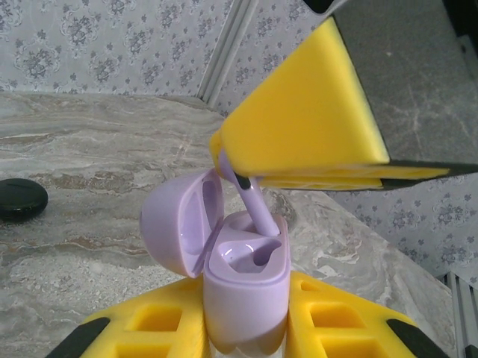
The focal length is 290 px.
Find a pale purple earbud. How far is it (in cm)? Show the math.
Pixel: (255, 210)
Edge pixels: (223, 150), (275, 236)
Size in pixels = √((275 − 223)² + (236 − 150)²) = 100 px
Actual size ≈ 2.9 cm
Depth = focal length × actual size ÷ size in pixels = 290 × 2.9 ÷ 100 = 8.4 cm
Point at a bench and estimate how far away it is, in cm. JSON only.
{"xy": [89, 148], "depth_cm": 40.9}
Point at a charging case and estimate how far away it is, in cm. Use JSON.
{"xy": [246, 287], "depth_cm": 6.0}
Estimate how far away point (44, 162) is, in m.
0.350
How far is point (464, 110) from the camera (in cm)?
6.8
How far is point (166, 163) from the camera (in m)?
0.463
